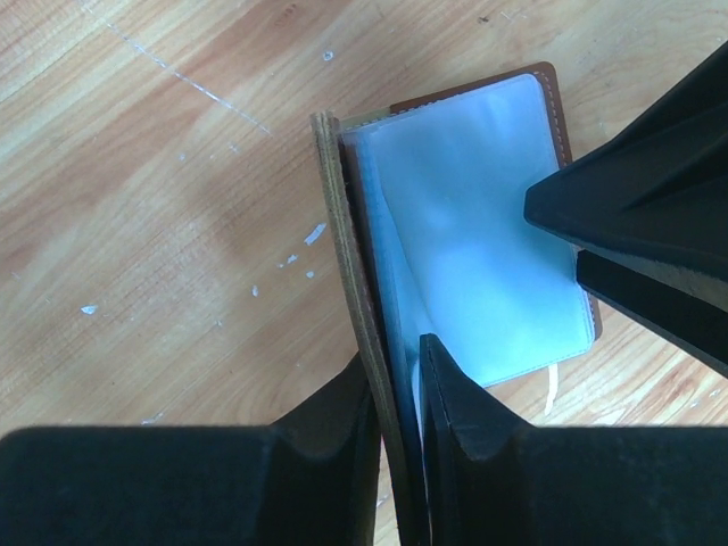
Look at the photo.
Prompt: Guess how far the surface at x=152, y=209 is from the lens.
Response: 15.0 cm

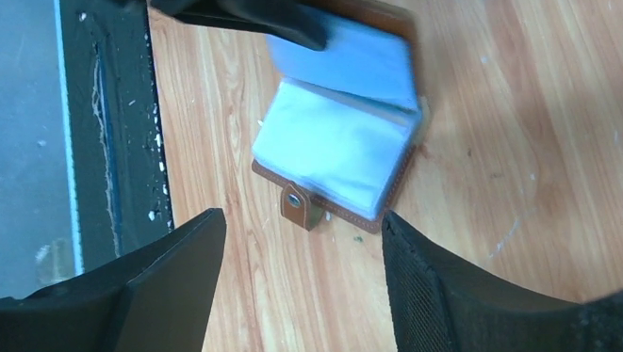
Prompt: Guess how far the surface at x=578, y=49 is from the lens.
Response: 19.9 cm

